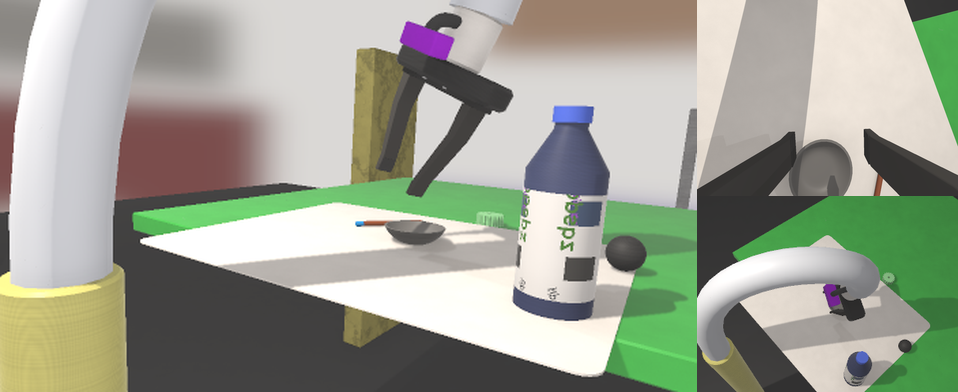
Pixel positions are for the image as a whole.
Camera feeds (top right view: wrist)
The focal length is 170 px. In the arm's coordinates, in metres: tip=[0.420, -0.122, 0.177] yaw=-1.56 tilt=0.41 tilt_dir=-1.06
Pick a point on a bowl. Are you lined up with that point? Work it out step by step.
Bowl: at (821, 170)
Going straight down, the gripper lands at: (806, 133)
Error right in the picture ≈ 0.018 m
Error up in the picture ≈ -0.046 m
Picture right, in the arm's axes = (cos(yaw), sin(yaw)) = (cos(-1.56), sin(-1.56)) = (0.011, -1.000)
Picture up, in the arm's axes = (-sin(yaw), cos(yaw)) = (1.000, 0.011)
Move = error right · picture right + error up · picture up = 0.018 · (0.011, -1.000) + (-0.046) · (1.000, 0.011) = (-0.046, -0.019) m
Target = tip + move = (0.420, -0.122) + (-0.046, -0.019) = (0.374, -0.141) m
Length of the move = √((-0.046)² + (-0.019)²) = 0.050 m
Lined up (within 0.02 m)? 0.050 ≥ 0.02, so no
